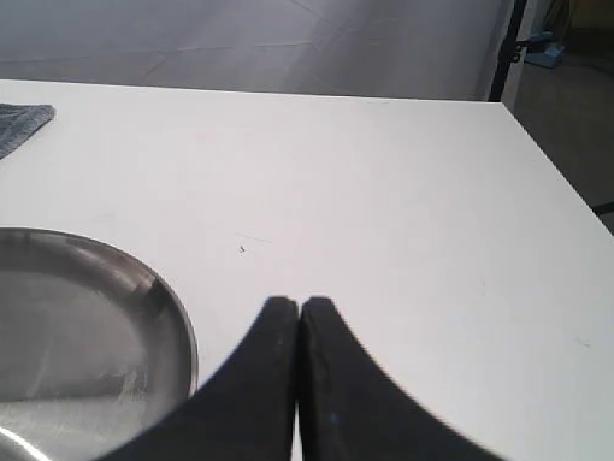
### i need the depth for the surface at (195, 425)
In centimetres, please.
The depth is 7.0 centimetres.

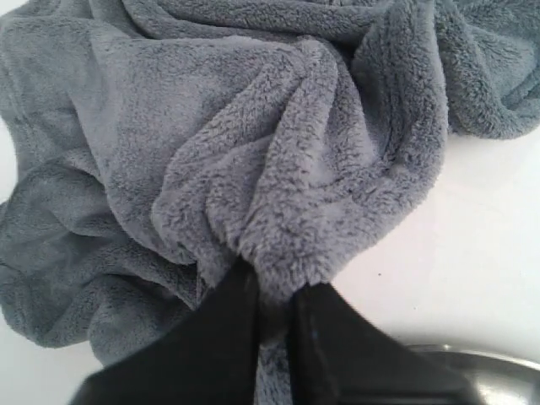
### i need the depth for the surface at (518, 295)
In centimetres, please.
The depth is 22.3 centimetres.

